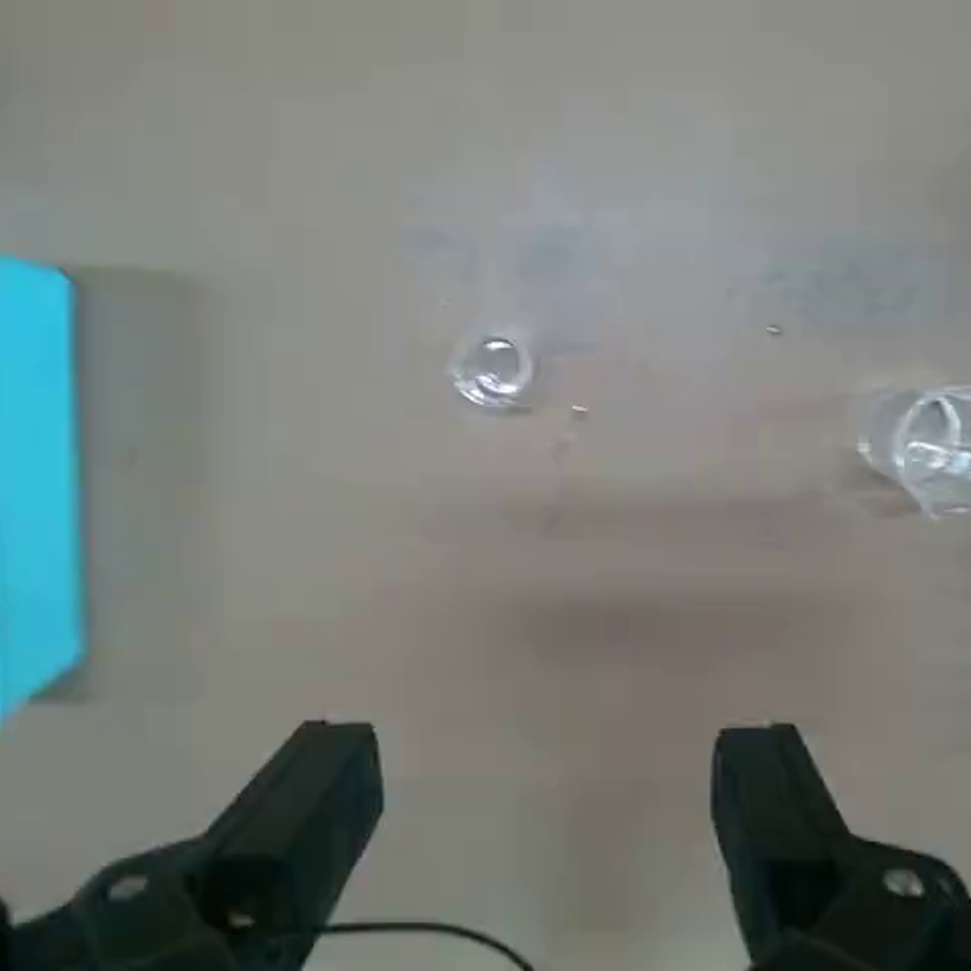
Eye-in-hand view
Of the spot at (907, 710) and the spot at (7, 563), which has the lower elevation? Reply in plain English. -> The one that's lower is the spot at (907, 710).
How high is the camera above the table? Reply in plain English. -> The lens's height over the table is 571 millimeters.
